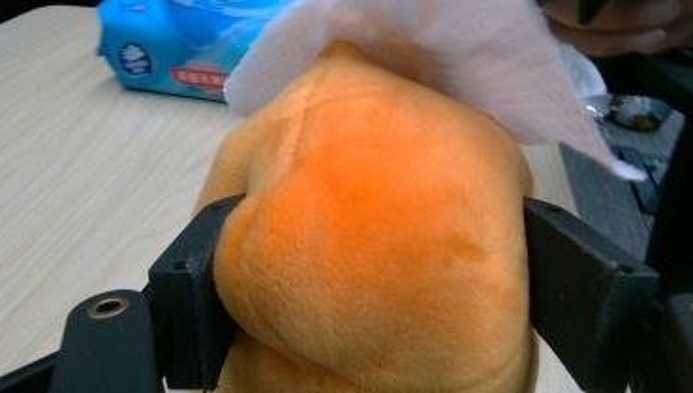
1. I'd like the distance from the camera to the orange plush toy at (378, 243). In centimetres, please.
7.0 cm.
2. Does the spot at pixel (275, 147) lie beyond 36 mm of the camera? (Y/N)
Y.
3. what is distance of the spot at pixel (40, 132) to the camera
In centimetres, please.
30.9 cm.
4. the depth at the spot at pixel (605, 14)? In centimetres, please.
16.1 cm.
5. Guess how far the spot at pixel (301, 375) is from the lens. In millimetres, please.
71 mm.
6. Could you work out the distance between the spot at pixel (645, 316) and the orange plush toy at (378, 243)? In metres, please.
0.046 m.
